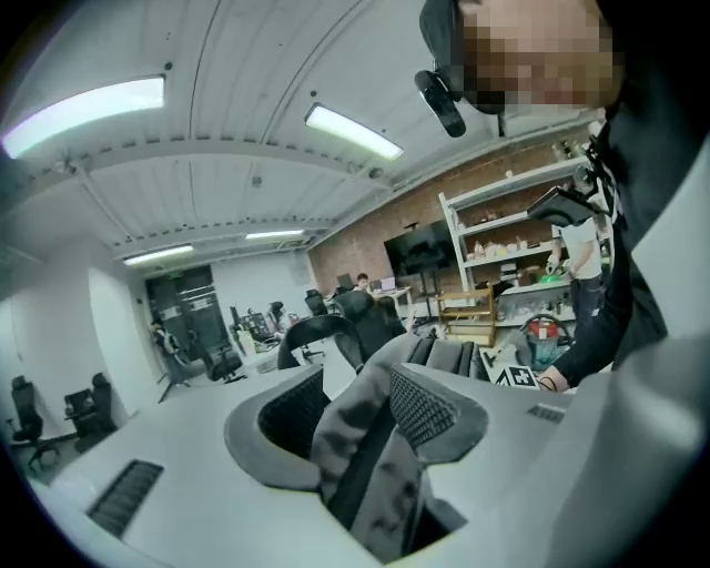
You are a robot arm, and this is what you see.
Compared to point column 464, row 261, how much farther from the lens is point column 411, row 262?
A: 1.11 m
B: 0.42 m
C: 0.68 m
C
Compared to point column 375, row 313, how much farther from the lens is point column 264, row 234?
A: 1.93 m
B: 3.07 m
A
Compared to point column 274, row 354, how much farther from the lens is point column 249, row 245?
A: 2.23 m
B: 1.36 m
A
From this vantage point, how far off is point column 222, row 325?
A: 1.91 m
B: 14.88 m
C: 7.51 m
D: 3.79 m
D
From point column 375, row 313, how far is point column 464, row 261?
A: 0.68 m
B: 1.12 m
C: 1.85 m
C
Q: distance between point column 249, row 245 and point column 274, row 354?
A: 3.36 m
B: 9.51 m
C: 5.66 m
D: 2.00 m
A
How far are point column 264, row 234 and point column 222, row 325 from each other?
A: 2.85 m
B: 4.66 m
A
